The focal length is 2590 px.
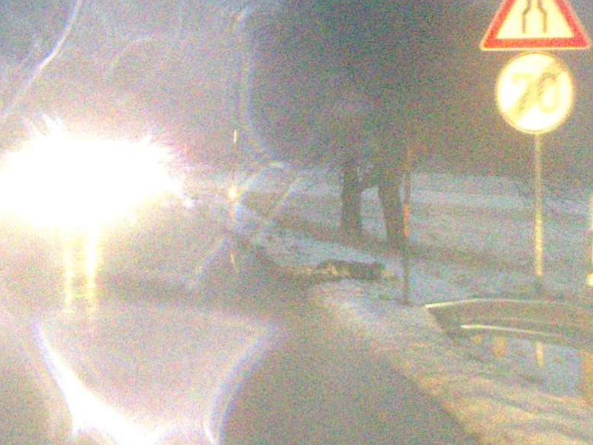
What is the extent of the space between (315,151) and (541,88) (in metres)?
1.70

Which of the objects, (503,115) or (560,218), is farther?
(503,115)

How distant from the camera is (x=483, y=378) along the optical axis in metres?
15.9

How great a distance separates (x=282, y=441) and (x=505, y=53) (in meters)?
6.45

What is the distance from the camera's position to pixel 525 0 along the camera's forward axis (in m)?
18.8

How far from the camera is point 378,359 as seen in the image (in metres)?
18.5

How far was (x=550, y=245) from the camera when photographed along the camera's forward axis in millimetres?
14942

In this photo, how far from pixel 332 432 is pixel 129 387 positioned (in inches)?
93.4

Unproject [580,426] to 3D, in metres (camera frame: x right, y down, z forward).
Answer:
(1.39, 1.00, 12.84)

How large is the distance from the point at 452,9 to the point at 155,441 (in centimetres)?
668

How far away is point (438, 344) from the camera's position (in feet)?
60.1

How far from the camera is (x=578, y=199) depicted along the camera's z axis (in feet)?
48.6

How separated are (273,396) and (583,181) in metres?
2.17

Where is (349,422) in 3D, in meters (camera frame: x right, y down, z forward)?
(0.28, 1.07, 14.02)

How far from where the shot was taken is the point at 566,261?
14.9m

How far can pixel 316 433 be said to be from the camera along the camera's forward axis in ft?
43.6

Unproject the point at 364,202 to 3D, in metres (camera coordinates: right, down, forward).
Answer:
(0.49, -0.15, 18.90)

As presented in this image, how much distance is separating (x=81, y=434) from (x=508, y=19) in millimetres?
6834

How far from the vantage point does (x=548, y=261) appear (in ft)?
48.8
